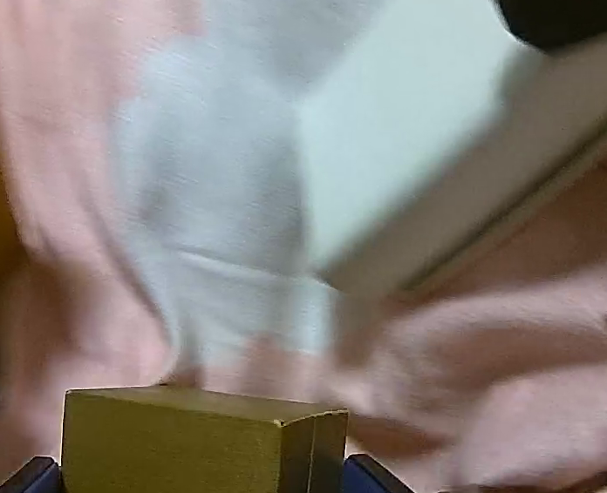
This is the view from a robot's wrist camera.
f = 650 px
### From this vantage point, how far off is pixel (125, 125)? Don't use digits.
one hundred eighty millimetres

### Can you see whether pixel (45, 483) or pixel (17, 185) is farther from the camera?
pixel (17, 185)

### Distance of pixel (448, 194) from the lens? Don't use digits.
one hundred twenty-four millimetres

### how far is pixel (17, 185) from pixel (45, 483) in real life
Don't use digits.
one hundred twenty-five millimetres

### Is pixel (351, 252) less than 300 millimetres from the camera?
yes

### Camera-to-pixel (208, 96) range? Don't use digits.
one hundred seventy-five millimetres

